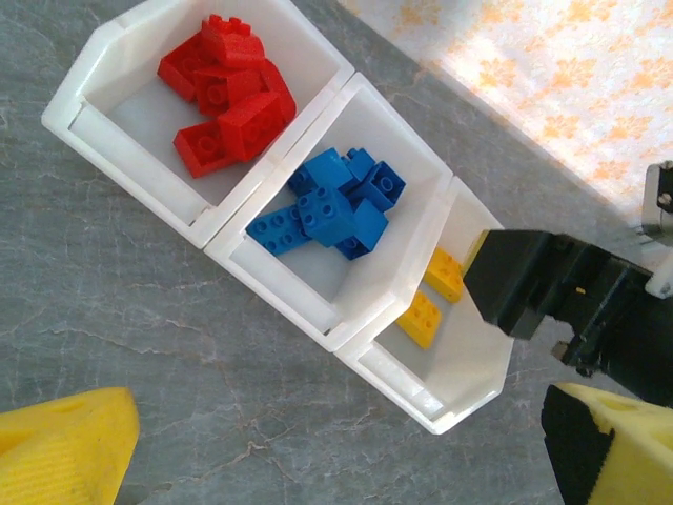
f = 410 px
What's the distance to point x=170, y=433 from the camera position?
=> ~10.3in
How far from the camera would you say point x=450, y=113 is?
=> ~20.8in
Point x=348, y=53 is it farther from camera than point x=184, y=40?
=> Yes
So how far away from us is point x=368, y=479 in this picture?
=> ~12.9in
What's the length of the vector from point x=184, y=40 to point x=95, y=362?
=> ~9.3in
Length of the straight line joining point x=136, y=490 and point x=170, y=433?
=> ~1.4in
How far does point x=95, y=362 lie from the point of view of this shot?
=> ~9.8in
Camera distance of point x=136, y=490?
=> ~9.6in
